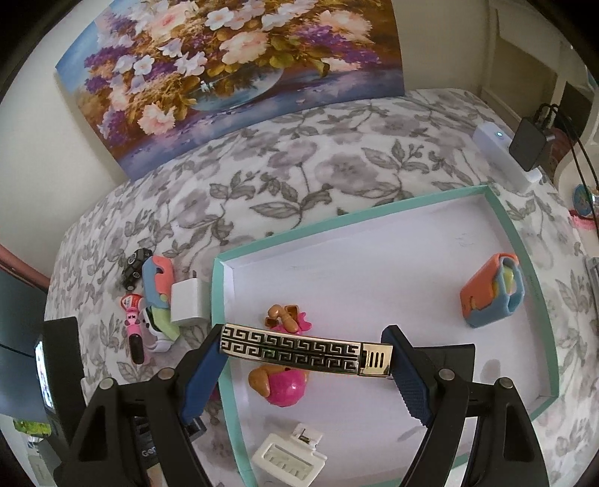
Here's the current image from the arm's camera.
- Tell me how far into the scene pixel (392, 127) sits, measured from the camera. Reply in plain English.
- From the lens, pixel (392, 127) is about 26.8 cm away.
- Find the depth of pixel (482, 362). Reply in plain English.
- In camera coordinates, pixel (482, 362) has a depth of 14.1 cm.
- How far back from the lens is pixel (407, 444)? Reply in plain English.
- Pixel (407, 444) appears at a camera distance of 13.2 cm.
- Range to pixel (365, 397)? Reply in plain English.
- The camera is separated from pixel (365, 397) by 15.9 cm.
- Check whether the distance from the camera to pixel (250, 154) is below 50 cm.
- yep
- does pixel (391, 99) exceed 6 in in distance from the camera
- yep
